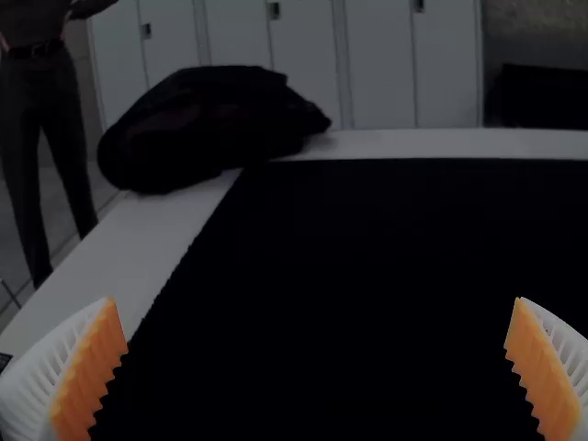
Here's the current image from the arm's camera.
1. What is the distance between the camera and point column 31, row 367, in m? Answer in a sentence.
The camera sees point column 31, row 367 at a depth of 0.088 meters.
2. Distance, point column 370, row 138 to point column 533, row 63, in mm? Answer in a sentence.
Measured in 3D, the distance from point column 370, row 138 to point column 533, row 63 is 3132 millimeters.
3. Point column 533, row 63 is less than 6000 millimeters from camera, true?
Yes.
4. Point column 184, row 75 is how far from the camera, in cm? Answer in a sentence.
The range from the camera to point column 184, row 75 is 98.1 centimeters.
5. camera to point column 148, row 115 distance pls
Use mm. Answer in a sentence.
Measured from the camera, point column 148, row 115 is 875 millimeters away.
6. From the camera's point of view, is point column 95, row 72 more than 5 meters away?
No.
